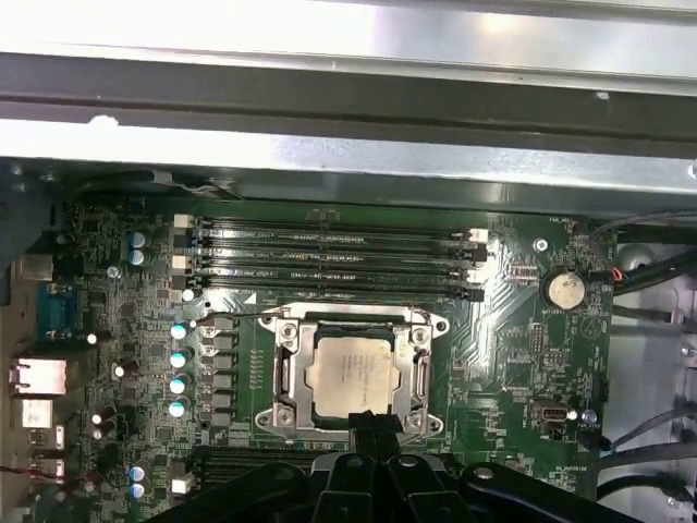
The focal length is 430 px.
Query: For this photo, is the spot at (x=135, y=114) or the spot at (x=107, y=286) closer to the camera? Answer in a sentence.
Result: Between the spot at (x=135, y=114) and the spot at (x=107, y=286), the one that comes first in depth is the spot at (x=135, y=114).
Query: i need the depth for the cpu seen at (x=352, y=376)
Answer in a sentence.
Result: Measured from the camera, the cpu seen at (x=352, y=376) is 23.0 centimetres away.
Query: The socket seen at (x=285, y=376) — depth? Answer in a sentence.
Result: From where the picture was taken, the socket seen at (x=285, y=376) is about 23.2 centimetres away.
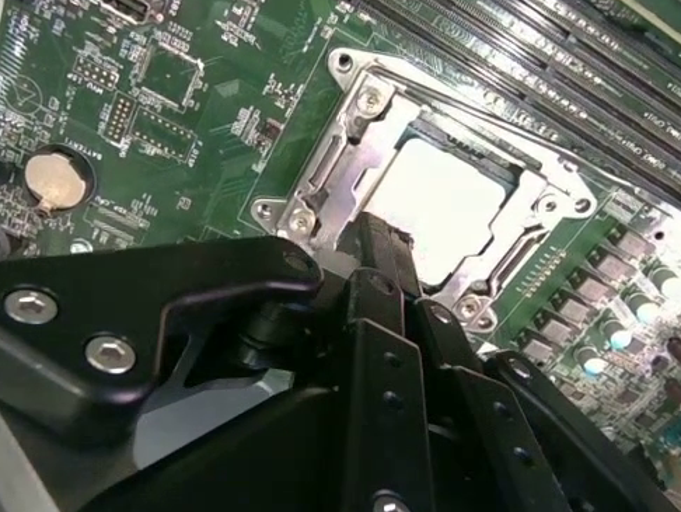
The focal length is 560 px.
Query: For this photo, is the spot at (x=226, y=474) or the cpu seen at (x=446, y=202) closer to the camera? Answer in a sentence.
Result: Between the spot at (x=226, y=474) and the cpu seen at (x=446, y=202), the one that comes first in depth is the spot at (x=226, y=474).
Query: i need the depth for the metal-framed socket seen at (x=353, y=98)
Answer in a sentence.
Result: Measured from the camera, the metal-framed socket seen at (x=353, y=98) is 17.4 centimetres away.
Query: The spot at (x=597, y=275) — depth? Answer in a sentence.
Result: From where the picture was taken, the spot at (x=597, y=275) is about 20.4 centimetres away.
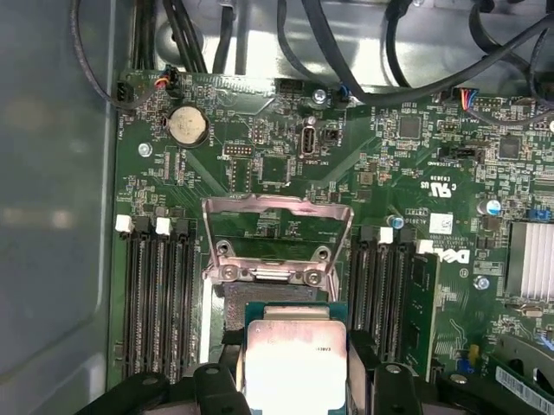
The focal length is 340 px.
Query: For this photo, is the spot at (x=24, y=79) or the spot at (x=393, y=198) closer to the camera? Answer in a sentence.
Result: Between the spot at (x=24, y=79) and the spot at (x=393, y=198), the one that comes first in depth is the spot at (x=24, y=79).
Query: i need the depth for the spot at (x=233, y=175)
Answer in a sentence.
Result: Measured from the camera, the spot at (x=233, y=175) is 19.3 centimetres away.
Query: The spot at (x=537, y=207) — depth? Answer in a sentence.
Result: From where the picture was taken, the spot at (x=537, y=207) is about 19.7 centimetres away.
